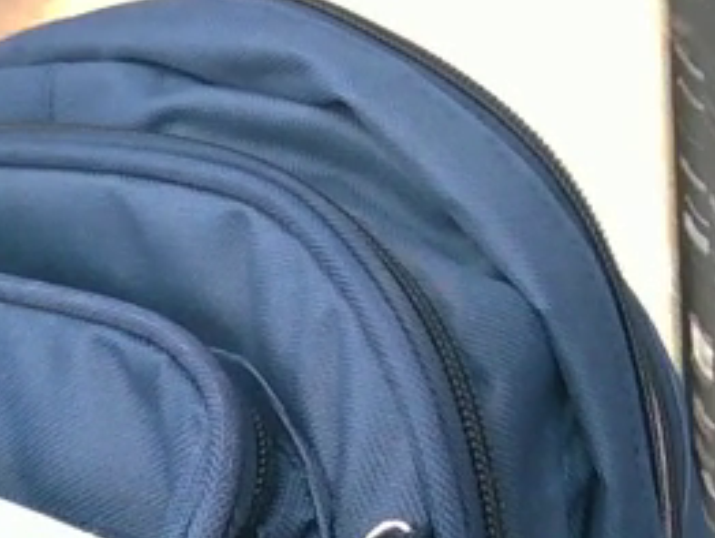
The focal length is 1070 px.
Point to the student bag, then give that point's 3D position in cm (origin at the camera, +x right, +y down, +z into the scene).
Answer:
(15, 397), at (-5.7, 2.1, 17.3)

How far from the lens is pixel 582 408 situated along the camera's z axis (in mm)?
179

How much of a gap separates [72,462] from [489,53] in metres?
0.331

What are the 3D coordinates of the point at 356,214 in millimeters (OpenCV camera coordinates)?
(-1, -9, 182)

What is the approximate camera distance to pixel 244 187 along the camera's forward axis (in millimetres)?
180

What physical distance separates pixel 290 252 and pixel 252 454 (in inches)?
1.42

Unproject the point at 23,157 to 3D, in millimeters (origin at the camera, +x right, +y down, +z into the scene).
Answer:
(-65, -22, 204)

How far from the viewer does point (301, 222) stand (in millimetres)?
172

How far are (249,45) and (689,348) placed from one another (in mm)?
231

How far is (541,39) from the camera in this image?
0.454m

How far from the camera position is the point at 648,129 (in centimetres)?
42.5

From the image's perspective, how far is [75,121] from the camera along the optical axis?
0.710 ft

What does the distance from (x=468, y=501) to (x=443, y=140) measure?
0.066 meters

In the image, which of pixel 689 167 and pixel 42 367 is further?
pixel 689 167

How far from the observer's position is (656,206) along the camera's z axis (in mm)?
409

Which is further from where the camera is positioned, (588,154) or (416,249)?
(588,154)

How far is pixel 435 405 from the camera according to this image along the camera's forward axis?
0.153 metres
